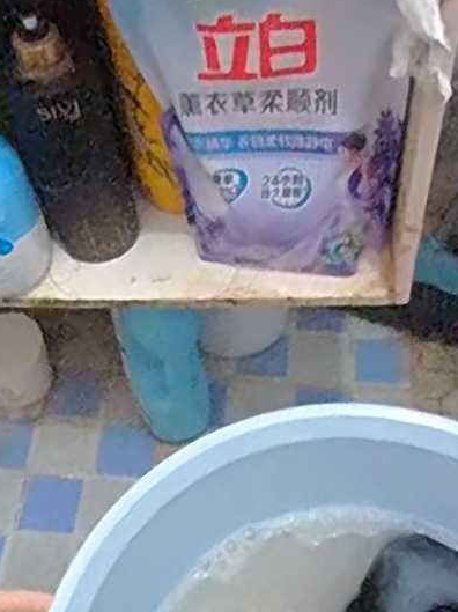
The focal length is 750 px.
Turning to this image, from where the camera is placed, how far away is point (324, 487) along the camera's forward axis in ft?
1.964

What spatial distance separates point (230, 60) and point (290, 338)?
54.5 centimetres

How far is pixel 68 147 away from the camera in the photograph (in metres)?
0.581

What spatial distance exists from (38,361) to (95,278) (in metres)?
0.356

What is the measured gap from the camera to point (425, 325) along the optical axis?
96.3 cm

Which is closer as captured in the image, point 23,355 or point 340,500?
point 340,500

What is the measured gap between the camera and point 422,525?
57.5cm

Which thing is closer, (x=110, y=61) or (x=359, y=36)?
(x=359, y=36)

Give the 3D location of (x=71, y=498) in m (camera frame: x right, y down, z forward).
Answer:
(-0.181, 0.220, 0.846)

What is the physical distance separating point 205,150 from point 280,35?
0.089m

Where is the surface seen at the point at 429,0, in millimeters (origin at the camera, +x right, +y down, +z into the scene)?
(95, -144, 379)

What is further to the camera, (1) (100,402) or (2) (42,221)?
(1) (100,402)

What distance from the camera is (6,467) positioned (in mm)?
871

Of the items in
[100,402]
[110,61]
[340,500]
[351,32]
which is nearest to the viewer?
[351,32]

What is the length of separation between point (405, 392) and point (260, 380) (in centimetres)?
18.0

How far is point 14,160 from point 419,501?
398 millimetres

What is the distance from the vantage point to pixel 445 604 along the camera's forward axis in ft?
1.764

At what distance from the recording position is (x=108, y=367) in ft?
3.087

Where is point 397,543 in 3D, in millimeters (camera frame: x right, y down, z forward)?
(131, 184, 573)

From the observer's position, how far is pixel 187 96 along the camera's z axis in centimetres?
50.5

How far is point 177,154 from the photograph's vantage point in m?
0.564

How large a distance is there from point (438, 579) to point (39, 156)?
43.4cm

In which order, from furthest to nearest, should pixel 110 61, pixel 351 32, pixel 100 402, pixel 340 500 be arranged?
1. pixel 100 402
2. pixel 340 500
3. pixel 110 61
4. pixel 351 32
